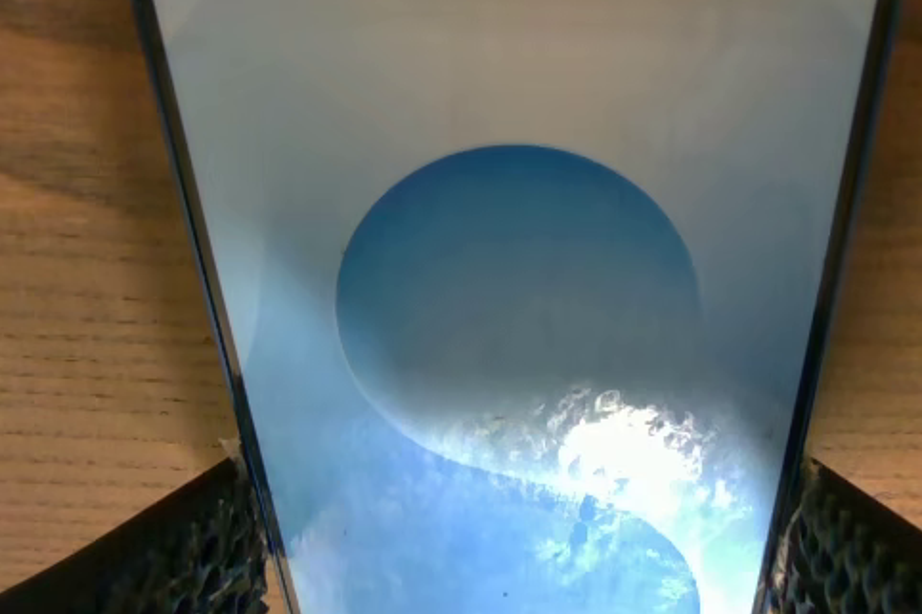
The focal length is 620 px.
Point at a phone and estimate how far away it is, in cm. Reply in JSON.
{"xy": [517, 129], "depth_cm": 6.6}
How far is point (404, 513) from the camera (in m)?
0.085
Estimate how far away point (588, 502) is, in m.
0.083
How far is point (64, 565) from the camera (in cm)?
6.2
